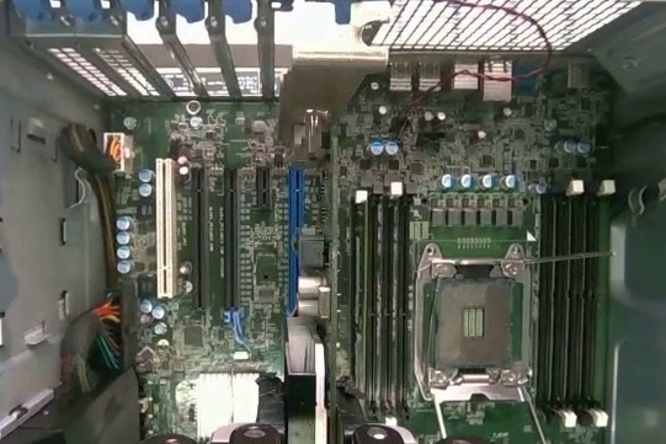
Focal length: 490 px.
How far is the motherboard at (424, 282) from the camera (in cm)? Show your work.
Real size ≈ 30.7 cm
Edges: (136, 294), (606, 276)
Size in the image = sqrt((606 - 136)^2 + (294 - 276)^2) = 470 px
Depth = focal length * real size / size in the image = 490 * 30.7 / 470 = 32.0 cm
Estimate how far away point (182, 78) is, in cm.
26.3
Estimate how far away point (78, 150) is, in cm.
24.4
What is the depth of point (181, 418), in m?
0.314
